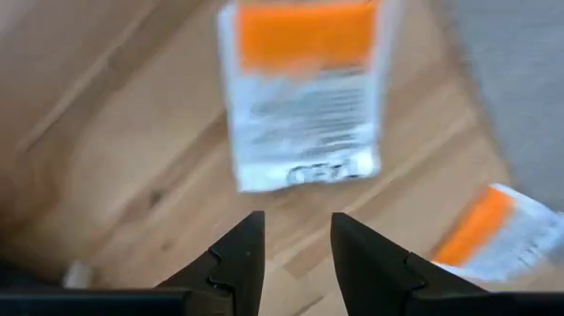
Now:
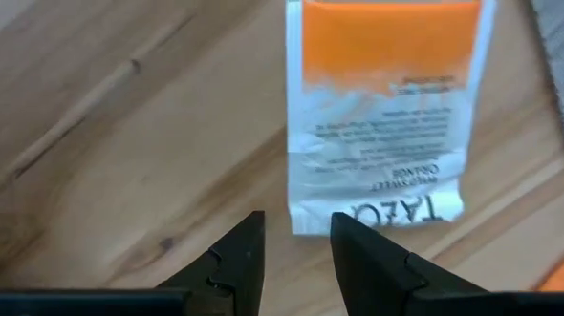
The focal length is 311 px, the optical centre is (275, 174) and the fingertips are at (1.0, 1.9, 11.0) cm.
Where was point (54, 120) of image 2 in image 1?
[50, 107]
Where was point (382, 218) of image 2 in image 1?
[316, 176]
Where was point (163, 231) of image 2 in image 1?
[152, 187]
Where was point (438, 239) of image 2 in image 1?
[362, 192]
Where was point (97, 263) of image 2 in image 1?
[102, 214]
